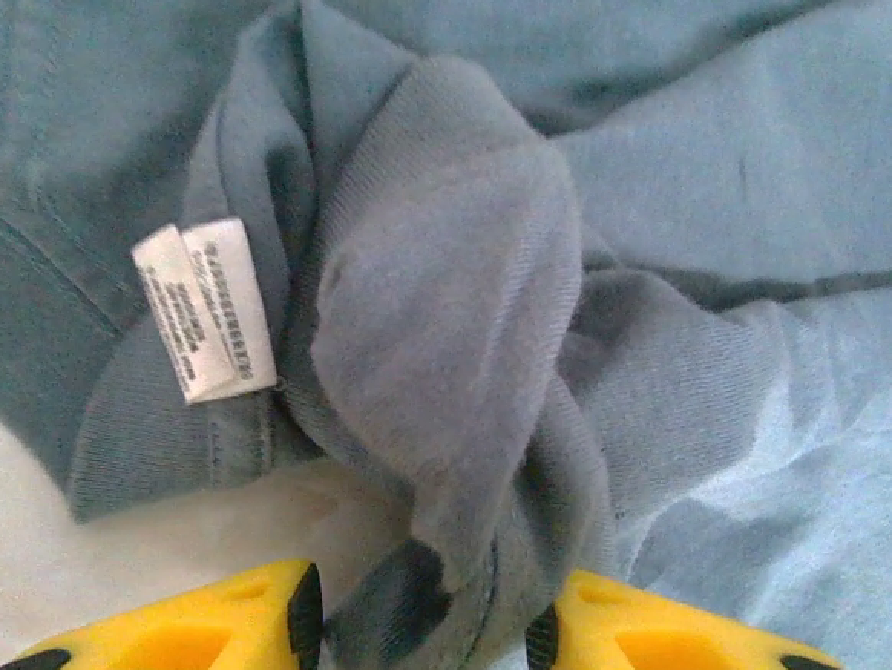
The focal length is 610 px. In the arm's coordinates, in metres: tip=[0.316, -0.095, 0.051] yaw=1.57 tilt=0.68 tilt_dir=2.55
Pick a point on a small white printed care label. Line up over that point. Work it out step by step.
Small white printed care label: pixel (207, 305)
Going straight down, the gripper lands at: (424, 593)
Offset right in the image ≈ -0.032 m
Offset up in the image ≈ 0.044 m
Image right, in the arm's axes = (cos(yaw), sin(yaw)) = (cos(1.57), sin(1.57)) = (0.001, 1.000)
Image up, in the arm's axes = (-sin(yaw), cos(yaw)) = (-1.000, 0.001)
Move = offset right · image right + offset up · image up = -0.032 · (0.001, 1.000) + 0.044 · (-1.000, 0.001) = (-0.044, -0.032) m
New position = tip + move = (0.316, -0.095) + (-0.044, -0.032) = (0.272, -0.127) m
Distance to move = √((-0.044)² + (-0.032)²) = 0.054 m
Lined up to begin with (within 0.02 m)? 0.054 ≥ 0.02, so no
